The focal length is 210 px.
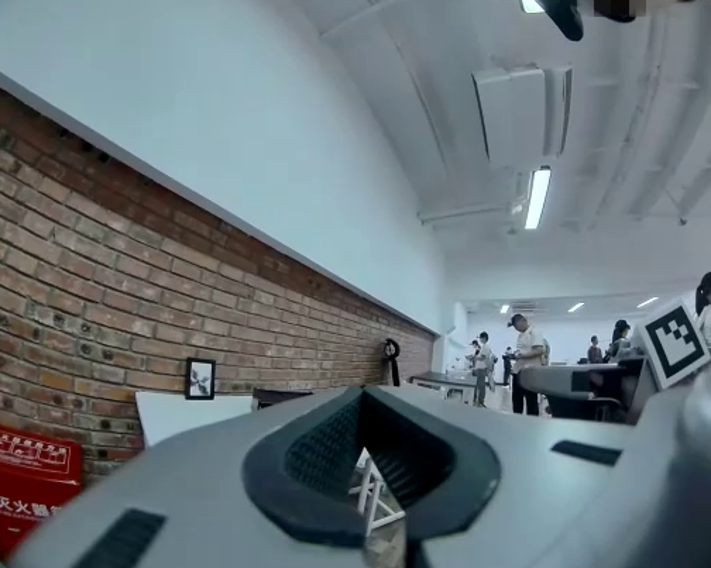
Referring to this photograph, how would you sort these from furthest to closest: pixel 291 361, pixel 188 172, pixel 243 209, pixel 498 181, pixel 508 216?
pixel 508 216 > pixel 498 181 > pixel 291 361 > pixel 243 209 > pixel 188 172

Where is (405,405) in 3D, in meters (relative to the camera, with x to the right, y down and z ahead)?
(0.022, 0.054, 0.087)

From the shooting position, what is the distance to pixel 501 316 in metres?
4.792

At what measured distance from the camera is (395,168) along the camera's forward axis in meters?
2.066

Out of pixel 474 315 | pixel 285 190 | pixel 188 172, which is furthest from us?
pixel 474 315

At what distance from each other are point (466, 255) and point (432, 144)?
2299 millimetres

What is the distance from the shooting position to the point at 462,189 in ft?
8.304

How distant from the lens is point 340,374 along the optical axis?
1.400 meters

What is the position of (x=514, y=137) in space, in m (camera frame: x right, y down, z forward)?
(1.342, -1.233, 1.317)

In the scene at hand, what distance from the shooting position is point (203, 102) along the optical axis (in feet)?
1.741

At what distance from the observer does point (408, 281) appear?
215.2cm

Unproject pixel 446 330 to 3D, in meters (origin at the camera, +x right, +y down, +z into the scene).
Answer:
(1.574, 0.816, 3.487)

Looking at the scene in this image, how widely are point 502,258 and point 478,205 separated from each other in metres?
1.545

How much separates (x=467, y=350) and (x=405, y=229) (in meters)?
4.226

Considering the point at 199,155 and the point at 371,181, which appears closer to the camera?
the point at 199,155

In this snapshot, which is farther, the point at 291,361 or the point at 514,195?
the point at 514,195

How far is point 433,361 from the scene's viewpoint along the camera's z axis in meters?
3.432

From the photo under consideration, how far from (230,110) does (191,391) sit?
1.076 metres

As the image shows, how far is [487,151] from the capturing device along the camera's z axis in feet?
5.067

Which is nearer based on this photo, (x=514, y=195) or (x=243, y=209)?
(x=243, y=209)

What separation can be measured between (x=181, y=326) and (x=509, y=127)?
2430mm

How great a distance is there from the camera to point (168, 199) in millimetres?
593

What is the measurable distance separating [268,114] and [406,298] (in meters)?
1.866
